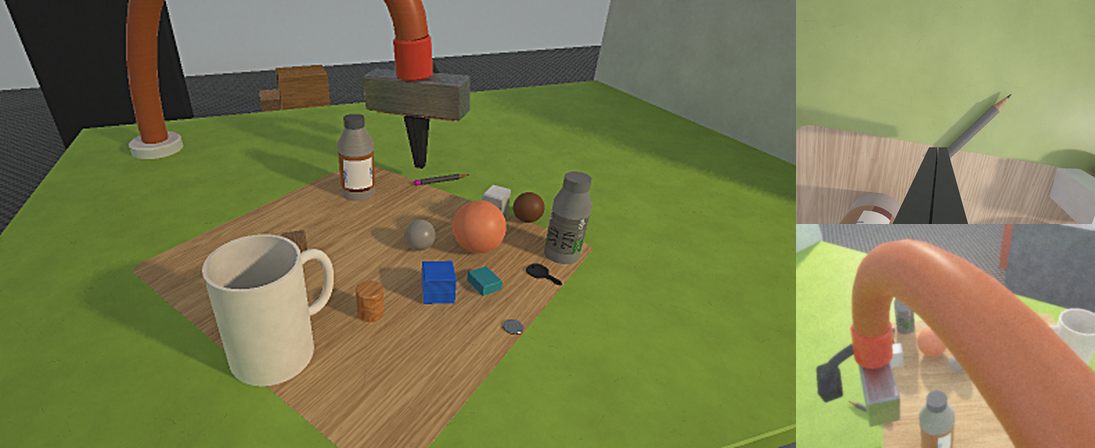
Prompt: From this vantage point, how far off is pixel column 1083, row 43?
A. 12.1 centimeters
B. 8.3 centimeters
Response: A

Prompt: From this vantage point, how far off is pixel column 1038, row 160?
A. 7.5 centimeters
B. 14.2 centimeters
Response: B

Prompt: From this vantage point, how far off is the block at column 1074, row 194?
A. 12.5 centimeters
B. 27.0 centimeters
C. 5.8 centimeters
Response: A

